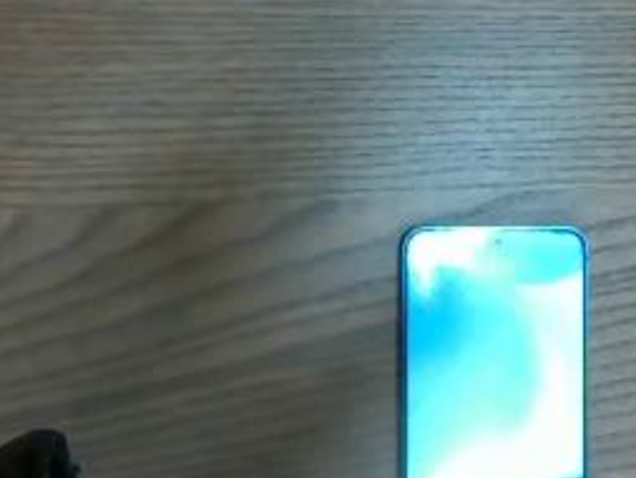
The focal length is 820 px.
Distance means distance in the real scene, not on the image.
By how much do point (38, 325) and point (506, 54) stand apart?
0.212m

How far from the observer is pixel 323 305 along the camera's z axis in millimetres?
335

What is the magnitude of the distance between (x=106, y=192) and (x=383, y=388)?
133mm

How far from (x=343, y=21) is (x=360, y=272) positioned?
0.335 ft

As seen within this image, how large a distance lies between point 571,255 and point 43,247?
0.674 ft

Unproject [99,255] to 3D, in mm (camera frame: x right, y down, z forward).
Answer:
(-82, 6, 338)

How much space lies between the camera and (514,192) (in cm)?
33.1

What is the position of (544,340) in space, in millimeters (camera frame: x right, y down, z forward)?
(91, 41, 323)

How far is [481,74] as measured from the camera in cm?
33.0

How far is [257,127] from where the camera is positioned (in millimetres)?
334

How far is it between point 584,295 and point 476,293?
45mm

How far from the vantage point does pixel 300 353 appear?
33.6cm

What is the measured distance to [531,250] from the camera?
0.322 m

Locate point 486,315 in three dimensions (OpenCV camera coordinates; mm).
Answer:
(68, 31, 323)

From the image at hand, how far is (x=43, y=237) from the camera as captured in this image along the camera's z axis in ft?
1.111

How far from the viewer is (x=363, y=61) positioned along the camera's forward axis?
332 millimetres

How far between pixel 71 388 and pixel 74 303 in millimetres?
33

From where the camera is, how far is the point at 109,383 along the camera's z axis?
0.339 m
